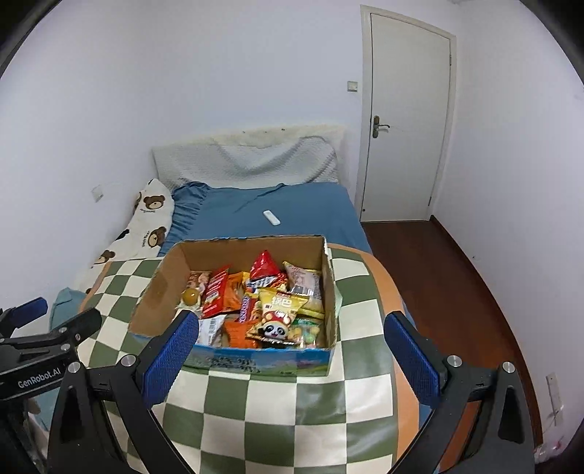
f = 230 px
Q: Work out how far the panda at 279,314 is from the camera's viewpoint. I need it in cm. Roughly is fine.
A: About 33 cm from the camera.
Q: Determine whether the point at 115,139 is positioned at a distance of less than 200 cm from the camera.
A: Yep.
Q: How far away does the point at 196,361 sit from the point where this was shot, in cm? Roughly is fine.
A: About 32 cm.
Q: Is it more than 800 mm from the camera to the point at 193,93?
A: Yep.
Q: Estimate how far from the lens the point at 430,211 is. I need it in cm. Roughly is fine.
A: The depth is 202 cm.
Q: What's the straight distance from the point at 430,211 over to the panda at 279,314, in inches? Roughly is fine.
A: I'd say 91 in.
